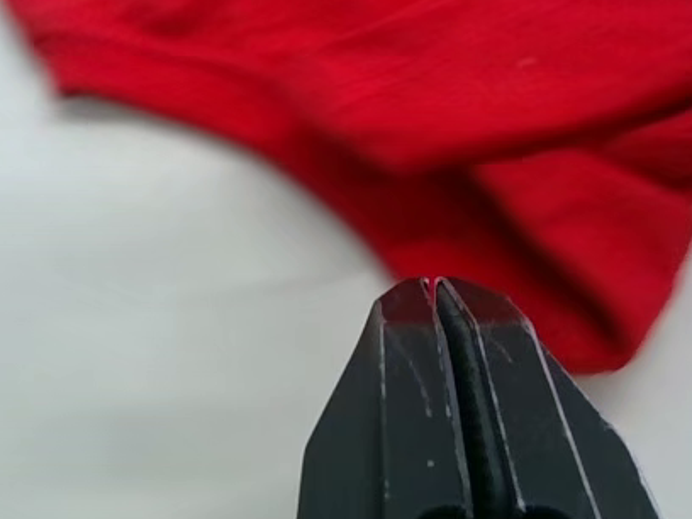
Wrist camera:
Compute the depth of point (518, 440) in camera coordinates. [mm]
62 mm
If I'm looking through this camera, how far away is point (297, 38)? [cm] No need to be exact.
17 cm
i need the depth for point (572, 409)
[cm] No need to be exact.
6 cm
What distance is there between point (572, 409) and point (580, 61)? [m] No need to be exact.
0.10 m
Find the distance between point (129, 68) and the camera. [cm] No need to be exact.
17 cm
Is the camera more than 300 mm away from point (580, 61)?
no
